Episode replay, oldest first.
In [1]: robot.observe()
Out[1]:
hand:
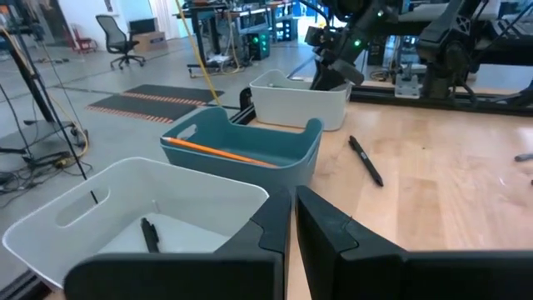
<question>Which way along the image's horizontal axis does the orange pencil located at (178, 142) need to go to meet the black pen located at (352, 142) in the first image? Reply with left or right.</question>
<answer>Right</answer>
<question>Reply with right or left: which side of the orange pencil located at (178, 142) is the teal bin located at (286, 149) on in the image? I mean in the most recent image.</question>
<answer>Right</answer>
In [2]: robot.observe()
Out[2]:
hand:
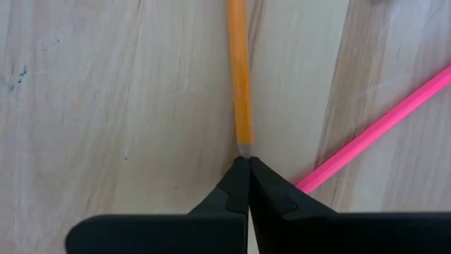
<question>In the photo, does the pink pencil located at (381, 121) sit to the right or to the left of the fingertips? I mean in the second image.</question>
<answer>Right</answer>
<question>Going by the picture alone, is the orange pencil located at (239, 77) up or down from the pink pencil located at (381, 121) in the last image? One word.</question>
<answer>Up</answer>
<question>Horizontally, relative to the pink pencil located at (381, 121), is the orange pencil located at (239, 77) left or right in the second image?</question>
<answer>Left</answer>
